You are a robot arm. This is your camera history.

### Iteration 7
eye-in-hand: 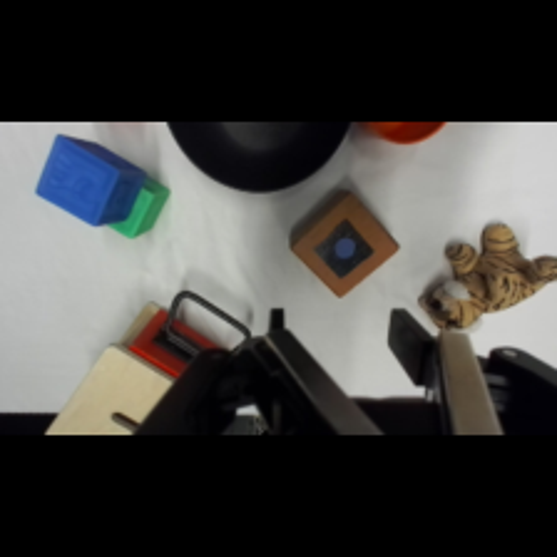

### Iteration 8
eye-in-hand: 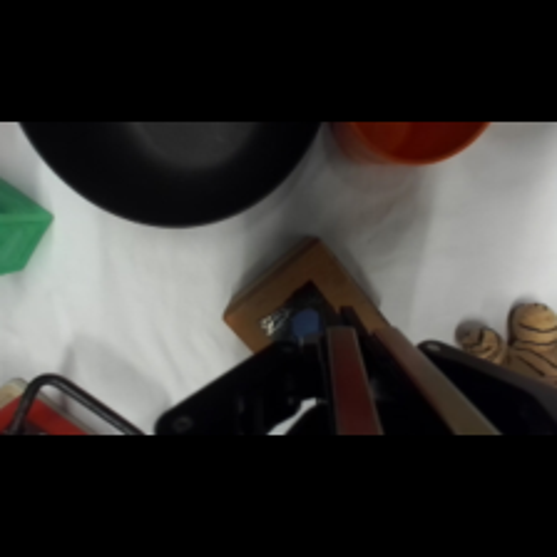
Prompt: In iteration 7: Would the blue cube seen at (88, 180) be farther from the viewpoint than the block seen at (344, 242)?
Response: no

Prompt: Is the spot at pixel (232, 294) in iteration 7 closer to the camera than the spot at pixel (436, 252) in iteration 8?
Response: no

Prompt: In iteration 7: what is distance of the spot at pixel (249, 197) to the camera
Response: ~35.4 centimeters

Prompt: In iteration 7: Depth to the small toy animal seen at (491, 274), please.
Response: ~31.7 centimeters

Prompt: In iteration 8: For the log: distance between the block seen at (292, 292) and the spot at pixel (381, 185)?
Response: ~10.9 centimeters

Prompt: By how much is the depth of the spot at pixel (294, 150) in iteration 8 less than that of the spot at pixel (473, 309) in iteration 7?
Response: 16.9 centimeters

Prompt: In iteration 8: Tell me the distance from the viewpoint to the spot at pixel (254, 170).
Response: ~20.5 centimeters

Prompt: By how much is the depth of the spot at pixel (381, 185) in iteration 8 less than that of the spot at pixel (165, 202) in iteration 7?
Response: 12.9 centimeters

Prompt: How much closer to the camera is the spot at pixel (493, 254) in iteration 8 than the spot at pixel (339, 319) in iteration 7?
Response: 16.6 centimeters

